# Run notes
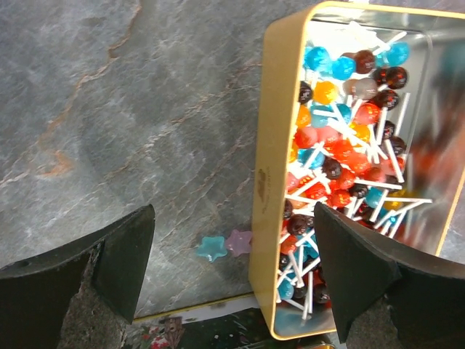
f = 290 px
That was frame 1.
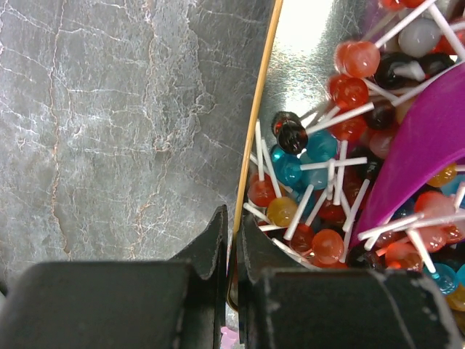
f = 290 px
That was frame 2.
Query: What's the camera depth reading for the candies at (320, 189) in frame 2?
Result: Its depth is about 14.5cm.
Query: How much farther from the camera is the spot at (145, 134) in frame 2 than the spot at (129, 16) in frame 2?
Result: Estimated 2.3cm.
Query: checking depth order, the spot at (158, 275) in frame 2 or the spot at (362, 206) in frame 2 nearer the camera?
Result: The spot at (158, 275) in frame 2 is closer to the camera.
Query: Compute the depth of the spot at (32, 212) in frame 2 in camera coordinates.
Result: The spot at (32, 212) in frame 2 sits about 19.9cm away.
